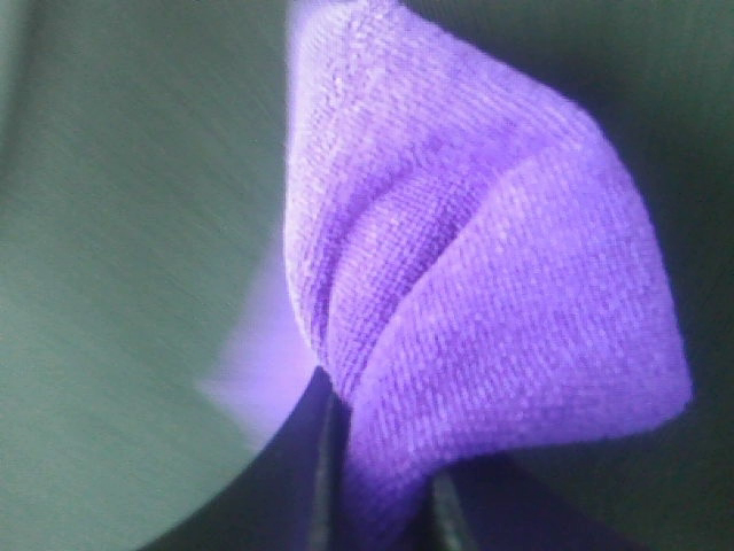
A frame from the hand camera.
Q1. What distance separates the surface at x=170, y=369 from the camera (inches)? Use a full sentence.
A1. Seen from the camera, the surface at x=170, y=369 lies at a depth of 10.4 inches.

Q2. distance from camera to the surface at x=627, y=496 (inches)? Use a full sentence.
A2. The estimated depth of the surface at x=627, y=496 from the camera is 6.6 inches.

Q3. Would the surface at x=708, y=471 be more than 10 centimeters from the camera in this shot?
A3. yes

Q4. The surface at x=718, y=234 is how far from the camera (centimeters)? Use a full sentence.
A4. The camera is separated from the surface at x=718, y=234 by 15.8 centimeters.

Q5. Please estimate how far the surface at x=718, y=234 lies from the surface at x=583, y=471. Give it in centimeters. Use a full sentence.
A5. The distance of the surface at x=718, y=234 from the surface at x=583, y=471 is about 7.9 centimeters.

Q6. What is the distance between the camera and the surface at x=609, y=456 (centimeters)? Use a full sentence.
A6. The surface at x=609, y=456 sits 17.1 centimeters from the camera.

